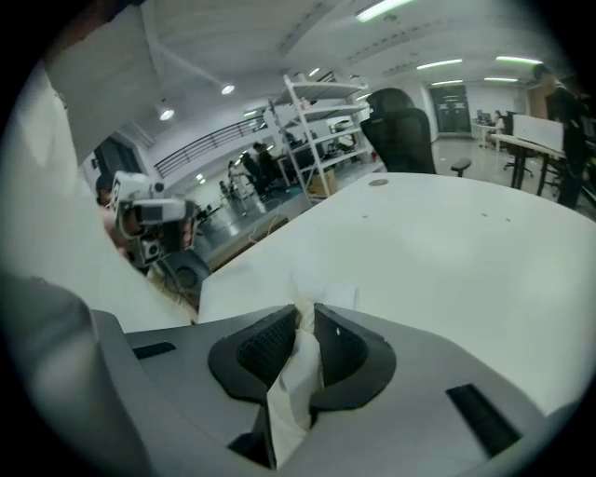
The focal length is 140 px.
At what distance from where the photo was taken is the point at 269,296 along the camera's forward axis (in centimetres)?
18.4

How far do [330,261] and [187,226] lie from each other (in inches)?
9.11

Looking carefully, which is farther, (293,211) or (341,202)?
(293,211)

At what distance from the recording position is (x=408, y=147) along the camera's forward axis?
0.581 m

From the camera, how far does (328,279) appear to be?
17.2 centimetres

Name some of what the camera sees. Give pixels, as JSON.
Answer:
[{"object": "white tissue", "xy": [296, 374]}, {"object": "white table", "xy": [447, 243]}]

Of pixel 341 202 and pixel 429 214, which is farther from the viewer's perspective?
pixel 341 202

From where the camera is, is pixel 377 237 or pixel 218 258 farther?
pixel 218 258

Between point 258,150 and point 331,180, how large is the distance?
7.498ft

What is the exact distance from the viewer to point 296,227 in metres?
0.317

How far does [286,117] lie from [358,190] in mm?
2295

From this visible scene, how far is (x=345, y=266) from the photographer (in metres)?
0.176

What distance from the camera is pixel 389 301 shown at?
119 mm

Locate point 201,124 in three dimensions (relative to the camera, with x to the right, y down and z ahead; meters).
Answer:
(-3.748, -4.124, 3.606)

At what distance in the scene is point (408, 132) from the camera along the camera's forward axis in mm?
510

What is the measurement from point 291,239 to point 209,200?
5.362 m

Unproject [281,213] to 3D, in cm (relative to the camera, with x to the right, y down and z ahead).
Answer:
(-40.2, -41.8, 242.5)

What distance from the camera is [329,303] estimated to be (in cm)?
14.4
